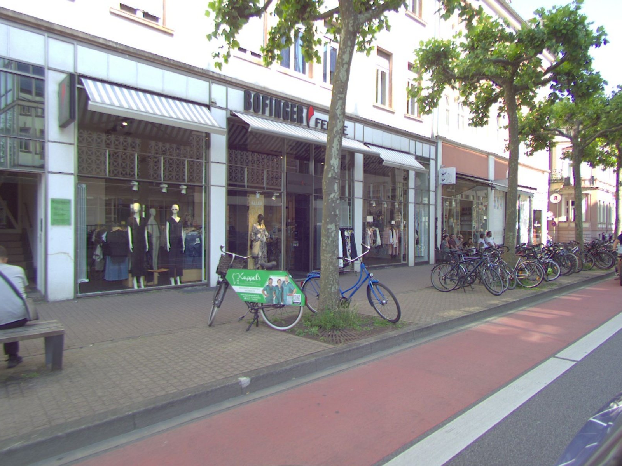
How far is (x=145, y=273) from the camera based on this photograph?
353 inches

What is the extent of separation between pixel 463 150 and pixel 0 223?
64.5 ft

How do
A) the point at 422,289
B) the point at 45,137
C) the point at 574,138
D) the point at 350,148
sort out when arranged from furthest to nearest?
the point at 574,138 → the point at 350,148 → the point at 422,289 → the point at 45,137

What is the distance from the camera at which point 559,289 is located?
409 inches

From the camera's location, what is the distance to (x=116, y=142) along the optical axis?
13.8m

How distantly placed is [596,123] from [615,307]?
42.3 ft

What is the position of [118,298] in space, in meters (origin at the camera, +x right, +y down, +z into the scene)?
(-3.97, 1.30, 7.81)

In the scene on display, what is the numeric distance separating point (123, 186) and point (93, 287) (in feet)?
34.1

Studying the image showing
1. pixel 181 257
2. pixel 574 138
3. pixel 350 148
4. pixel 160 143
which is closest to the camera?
pixel 181 257

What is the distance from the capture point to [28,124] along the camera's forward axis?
703cm

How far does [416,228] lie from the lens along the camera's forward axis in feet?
53.3

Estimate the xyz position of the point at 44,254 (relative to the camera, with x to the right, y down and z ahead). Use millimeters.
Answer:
(-5184, 402, 7256)

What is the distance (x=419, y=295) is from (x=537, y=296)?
279 cm

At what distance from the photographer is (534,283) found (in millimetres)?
10768

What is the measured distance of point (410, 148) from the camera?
15.9 metres

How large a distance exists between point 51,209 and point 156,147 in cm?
802

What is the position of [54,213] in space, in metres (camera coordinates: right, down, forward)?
(-5.02, -0.37, 7.32)

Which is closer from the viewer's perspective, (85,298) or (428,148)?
(85,298)

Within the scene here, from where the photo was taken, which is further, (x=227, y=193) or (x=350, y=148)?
(x=350, y=148)

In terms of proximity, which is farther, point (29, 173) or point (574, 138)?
point (574, 138)

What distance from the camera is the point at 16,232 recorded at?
37.4 feet

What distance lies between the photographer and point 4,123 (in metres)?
6.75

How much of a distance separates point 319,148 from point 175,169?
28.5ft
